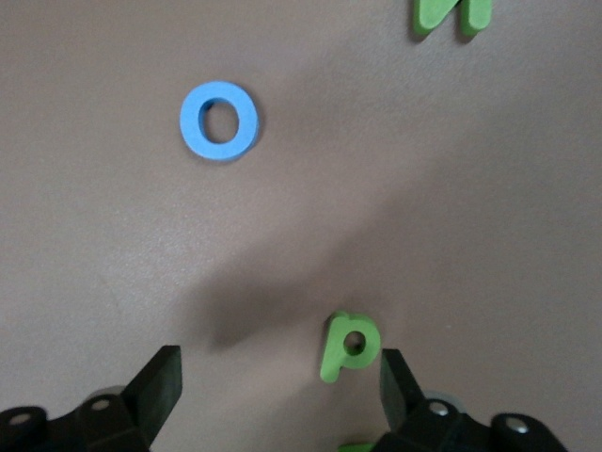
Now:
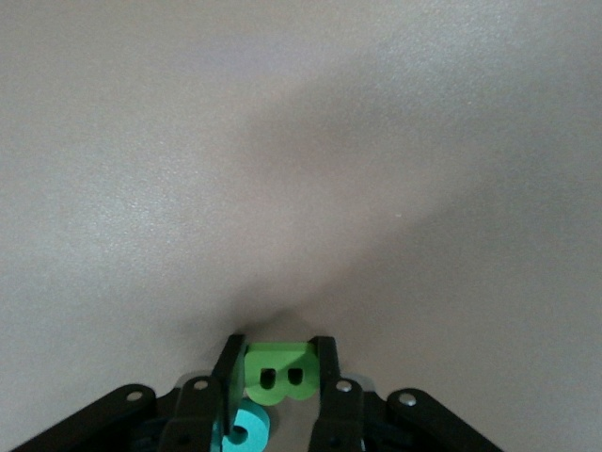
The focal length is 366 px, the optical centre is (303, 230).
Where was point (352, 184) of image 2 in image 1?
[404, 306]
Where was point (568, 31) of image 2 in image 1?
[568, 156]
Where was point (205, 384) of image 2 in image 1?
on the gripper
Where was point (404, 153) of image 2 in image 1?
[445, 275]
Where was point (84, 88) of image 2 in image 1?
[174, 265]
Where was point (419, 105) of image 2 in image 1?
[452, 235]
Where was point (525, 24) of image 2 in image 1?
[530, 156]
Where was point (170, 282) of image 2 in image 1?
[262, 407]
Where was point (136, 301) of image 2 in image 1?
[236, 427]
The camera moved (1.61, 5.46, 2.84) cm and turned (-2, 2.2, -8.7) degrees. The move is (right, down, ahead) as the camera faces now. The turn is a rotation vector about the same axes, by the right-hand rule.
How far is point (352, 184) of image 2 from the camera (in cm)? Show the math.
Match in image 1: (404, 306)
Lens distortion: small
With the camera's turn undone = (404, 306) rotated by (2, -2.2, 8.7) degrees = (377, 305)
Parallax in y = 305 − 184 = 121 px
Pixels from centre = 305 − 230 = 75 px
Depth = (focal length × move down − pixels from centre × move ahead) ÷ parallax = (366 × 5.46 − 75 × 2.84) ÷ 121 = (1998.36 − 213) ÷ 121 = 1785.36 ÷ 121 = 14.8 cm
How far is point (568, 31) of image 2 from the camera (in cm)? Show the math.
Match in image 1: (568, 156)
Lens distortion: small
With the camera's turn undone = (568, 156) rotated by (2, -2.2, 8.7) degrees = (557, 184)
Parallax in y = 184 − 31 = 153 px
Pixels from centre = 184 − 230 = -46 px
Depth = (focal length × move down − pixels from centre × move ahead) ÷ parallax = (366 × 5.46 − (-46) × 2.84) ÷ 153 = (1998.36 − (-130.64)) ÷ 153 = 2129 ÷ 153 = 13.9 cm
